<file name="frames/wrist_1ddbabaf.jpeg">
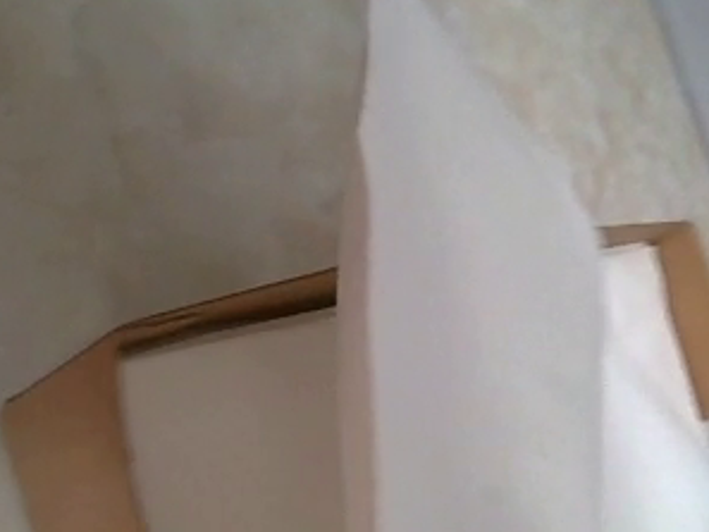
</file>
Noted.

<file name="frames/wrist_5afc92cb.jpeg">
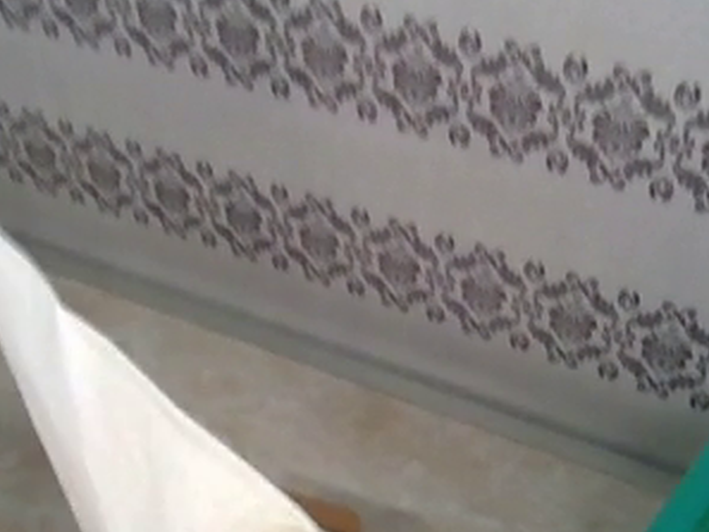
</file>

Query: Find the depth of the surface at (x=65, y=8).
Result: 0.643 meters.
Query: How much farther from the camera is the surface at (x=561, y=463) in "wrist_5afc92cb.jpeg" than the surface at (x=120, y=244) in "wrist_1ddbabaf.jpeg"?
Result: 0.350 meters.
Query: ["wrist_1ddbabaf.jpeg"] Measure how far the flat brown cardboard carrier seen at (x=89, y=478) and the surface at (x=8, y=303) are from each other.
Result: 0.056 meters.
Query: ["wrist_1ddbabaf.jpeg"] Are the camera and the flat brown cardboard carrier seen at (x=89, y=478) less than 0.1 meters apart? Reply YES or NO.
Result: NO.
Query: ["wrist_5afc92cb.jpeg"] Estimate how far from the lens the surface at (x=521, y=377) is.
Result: 0.630 meters.
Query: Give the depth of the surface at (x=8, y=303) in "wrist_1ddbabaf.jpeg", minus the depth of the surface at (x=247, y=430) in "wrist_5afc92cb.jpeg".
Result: -0.388 meters.
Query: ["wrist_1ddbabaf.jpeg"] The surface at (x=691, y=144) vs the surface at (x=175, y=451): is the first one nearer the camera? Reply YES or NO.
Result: NO.
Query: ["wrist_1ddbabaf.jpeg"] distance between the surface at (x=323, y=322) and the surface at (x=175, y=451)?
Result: 0.044 meters.
